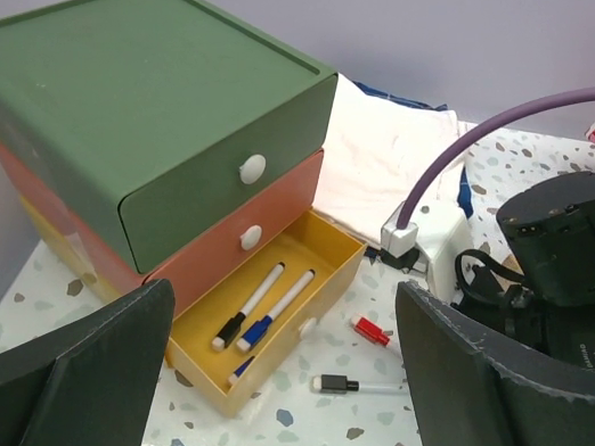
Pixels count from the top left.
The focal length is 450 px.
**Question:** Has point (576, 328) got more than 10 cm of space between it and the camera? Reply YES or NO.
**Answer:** YES

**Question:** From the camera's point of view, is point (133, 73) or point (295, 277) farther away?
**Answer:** Point (295, 277)

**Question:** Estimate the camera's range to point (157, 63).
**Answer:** Roughly 30.4 cm

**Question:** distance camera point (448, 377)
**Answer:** Roughly 9.6 cm

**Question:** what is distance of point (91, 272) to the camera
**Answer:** Roughly 37.3 cm

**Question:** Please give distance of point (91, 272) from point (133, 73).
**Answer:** Roughly 17.3 cm

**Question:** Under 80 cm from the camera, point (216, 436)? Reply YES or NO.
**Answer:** YES

